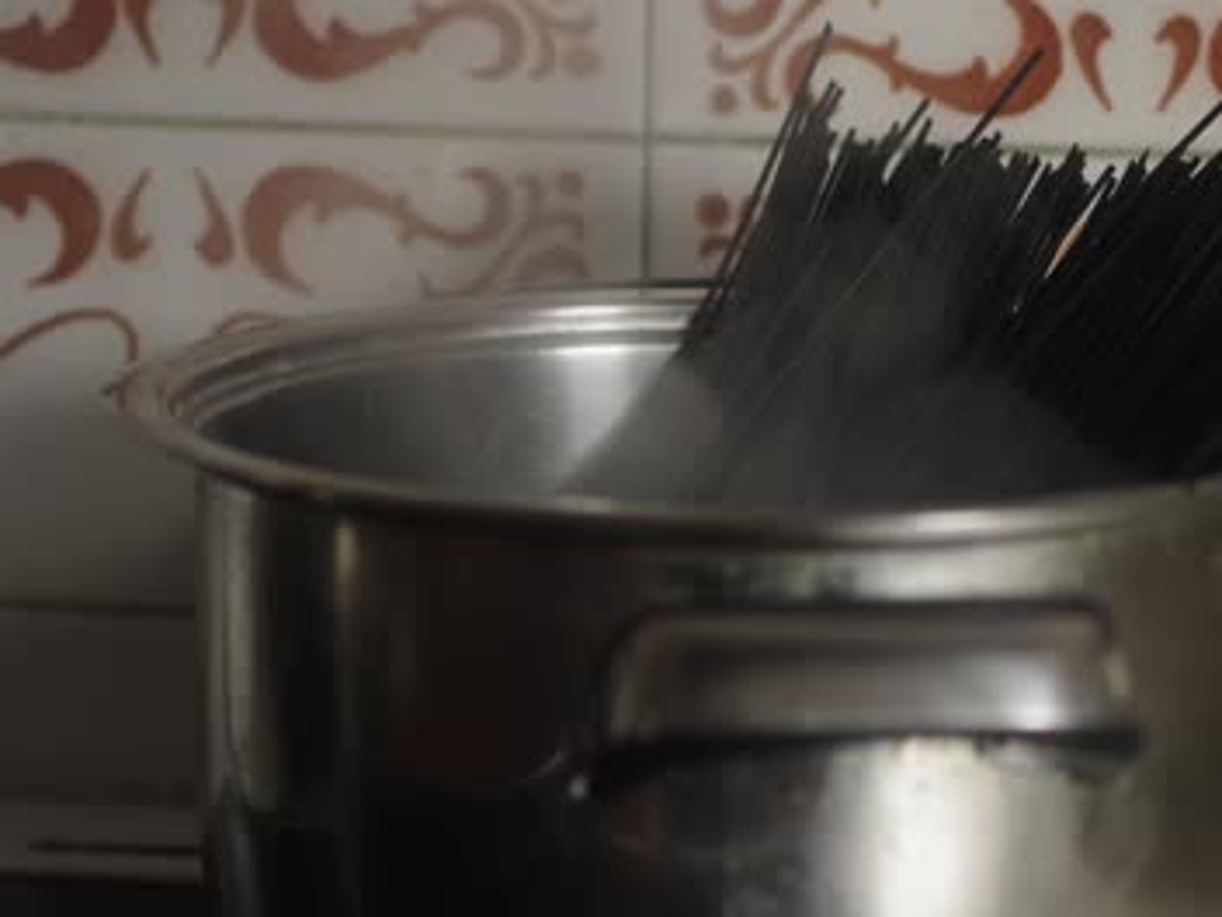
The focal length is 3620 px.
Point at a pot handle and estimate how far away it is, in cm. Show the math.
Location: (873, 675)
Edge pixels: (609, 682), (1123, 675)
Size in pixels = √((1123 − 609)² + (682 − 675)²) = 514 px
Actual size ≈ 8.5 cm
Distance = focal length × actual size ÷ size in pixels = 3620 × 8.5 ÷ 514 = 59.9 cm
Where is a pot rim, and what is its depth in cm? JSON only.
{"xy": [484, 324], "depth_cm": 75.7}
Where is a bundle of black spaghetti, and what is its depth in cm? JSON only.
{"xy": [1067, 303], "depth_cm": 69.2}
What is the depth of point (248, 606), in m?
0.656
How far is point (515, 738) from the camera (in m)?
0.624
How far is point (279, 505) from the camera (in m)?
0.637
